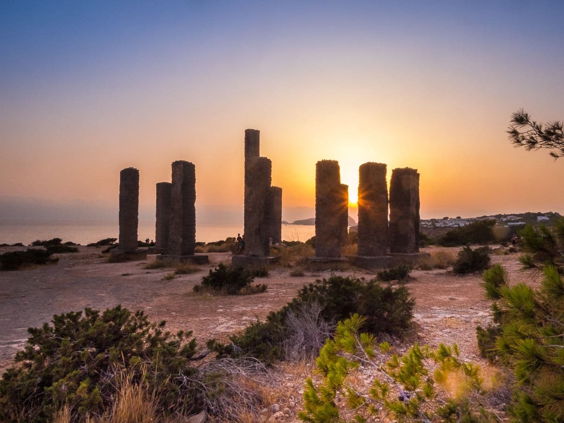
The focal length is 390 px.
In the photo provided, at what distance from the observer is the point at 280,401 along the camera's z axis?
3607 mm

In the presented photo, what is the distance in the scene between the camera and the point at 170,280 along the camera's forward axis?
1224 centimetres

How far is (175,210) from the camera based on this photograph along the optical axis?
17362 millimetres

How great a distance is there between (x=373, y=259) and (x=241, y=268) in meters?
6.10

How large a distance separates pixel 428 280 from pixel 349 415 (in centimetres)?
902

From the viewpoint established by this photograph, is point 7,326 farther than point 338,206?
No

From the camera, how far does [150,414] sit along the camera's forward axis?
2940 mm

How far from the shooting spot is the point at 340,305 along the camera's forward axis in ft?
18.9

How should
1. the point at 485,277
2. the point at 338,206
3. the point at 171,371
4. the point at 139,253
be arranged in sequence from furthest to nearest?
the point at 139,253, the point at 338,206, the point at 171,371, the point at 485,277

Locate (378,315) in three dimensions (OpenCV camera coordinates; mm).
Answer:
(1382, 1489, 5549)

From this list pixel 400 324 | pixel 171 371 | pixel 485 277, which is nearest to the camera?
pixel 485 277

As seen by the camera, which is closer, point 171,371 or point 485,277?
point 485,277

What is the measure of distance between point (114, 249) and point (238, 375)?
58.3ft

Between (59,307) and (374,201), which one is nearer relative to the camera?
(59,307)

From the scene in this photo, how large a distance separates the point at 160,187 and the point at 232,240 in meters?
8.69

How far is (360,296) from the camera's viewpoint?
226 inches

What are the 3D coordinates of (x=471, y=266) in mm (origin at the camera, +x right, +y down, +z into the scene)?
(5926, 1713, 12105)

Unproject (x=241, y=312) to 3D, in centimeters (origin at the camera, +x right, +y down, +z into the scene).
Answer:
(-77, 193, 739)

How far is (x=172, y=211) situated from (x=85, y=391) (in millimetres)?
15172

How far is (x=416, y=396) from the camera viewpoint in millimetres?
2425

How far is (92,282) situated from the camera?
11964mm

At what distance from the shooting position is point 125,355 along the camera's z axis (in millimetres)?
3567

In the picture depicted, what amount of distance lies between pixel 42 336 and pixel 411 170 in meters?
15.7
